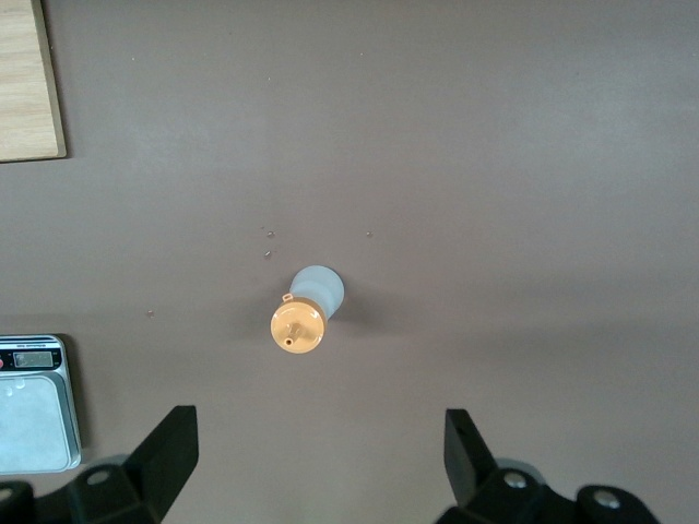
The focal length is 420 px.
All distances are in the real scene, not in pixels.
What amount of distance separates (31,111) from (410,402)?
631mm

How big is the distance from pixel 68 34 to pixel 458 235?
1.834 feet

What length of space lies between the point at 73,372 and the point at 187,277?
0.231 metres

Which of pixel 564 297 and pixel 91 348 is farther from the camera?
pixel 91 348

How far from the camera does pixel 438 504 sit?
2.017 feet

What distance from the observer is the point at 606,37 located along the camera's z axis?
0.498m

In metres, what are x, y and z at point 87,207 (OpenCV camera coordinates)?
(-0.359, -0.076, 0.569)

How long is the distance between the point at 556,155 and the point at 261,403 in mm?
515

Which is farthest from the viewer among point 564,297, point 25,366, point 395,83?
point 25,366

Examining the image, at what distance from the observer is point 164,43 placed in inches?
20.73

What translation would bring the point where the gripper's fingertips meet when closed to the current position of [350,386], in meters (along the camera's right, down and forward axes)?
(0.008, 0.113, 0.427)

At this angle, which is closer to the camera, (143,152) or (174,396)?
(143,152)

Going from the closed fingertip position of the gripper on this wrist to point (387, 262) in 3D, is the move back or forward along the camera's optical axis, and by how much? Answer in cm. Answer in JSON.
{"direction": "forward", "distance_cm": 39.4}

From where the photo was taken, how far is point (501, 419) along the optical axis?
1.923 ft

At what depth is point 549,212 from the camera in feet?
1.756

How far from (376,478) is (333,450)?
0.076 metres

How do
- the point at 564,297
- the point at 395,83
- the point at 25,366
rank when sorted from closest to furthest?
1. the point at 395,83
2. the point at 564,297
3. the point at 25,366

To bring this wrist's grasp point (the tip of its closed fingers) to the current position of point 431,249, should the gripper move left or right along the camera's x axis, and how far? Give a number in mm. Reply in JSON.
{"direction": "right", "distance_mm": 115}

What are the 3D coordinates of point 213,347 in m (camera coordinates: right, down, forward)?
(-0.195, 0.118, 0.592)

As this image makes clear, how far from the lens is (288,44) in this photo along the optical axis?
518 mm

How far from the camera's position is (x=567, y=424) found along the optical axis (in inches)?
22.92

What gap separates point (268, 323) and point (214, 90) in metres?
0.312

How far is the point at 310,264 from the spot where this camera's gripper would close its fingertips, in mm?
407

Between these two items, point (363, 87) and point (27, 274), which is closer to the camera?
point (363, 87)

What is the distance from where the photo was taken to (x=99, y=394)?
61.5 cm

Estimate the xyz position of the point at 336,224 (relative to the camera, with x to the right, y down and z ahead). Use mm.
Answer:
(-20, -51, 553)

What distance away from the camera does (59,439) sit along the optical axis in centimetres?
58.9
